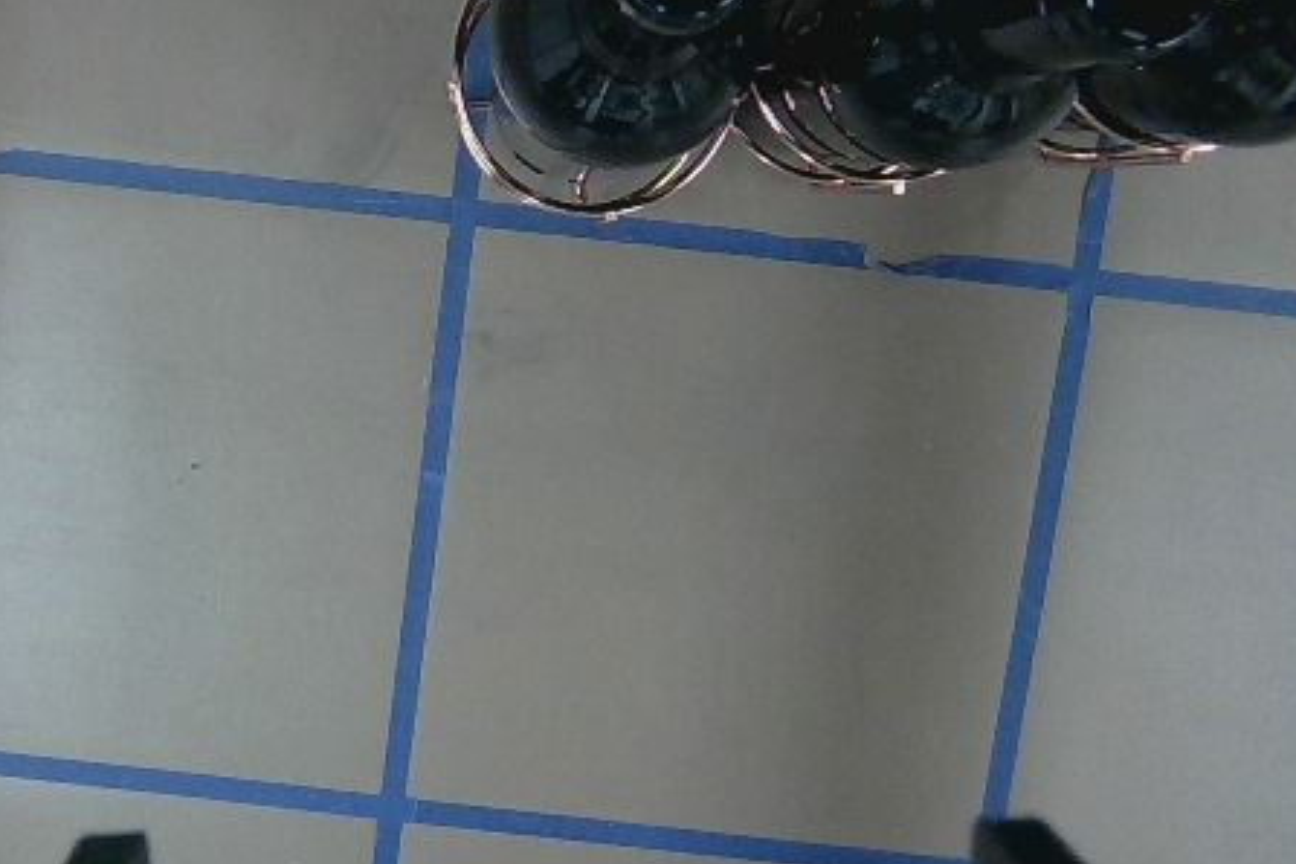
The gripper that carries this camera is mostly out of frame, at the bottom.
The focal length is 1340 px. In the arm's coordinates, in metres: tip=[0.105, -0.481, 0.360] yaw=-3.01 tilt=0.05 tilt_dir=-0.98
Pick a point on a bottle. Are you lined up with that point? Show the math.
Bottle: pixel (1280, 62)
Going straight down, the gripper lands at: (506, 462)
Offset right in the image ≈ 0.187 m
Offset up in the image ≈ 0.119 m
Image right, in the arm's axes = (cos(yaw), sin(yaw)) = (cos(-3.01), sin(-3.01)) = (-0.991, -0.131)
Image up, in the arm's axes = (-sin(yaw), cos(yaw)) = (0.131, -0.991)
Move = offset right × image right + offset up × image up = 0.187 × (-0.991, -0.131) + 0.119 × (0.131, -0.991) = (-0.170, -0.142) m
New position = tip + move = (0.105, -0.481) + (-0.170, -0.142) = (-0.065, -0.623) m
Distance to move = √((-0.170)² + (-0.142)²) = 0.222 m
Lined up (within 0.02 m)? 0.222 ≥ 0.02, so no
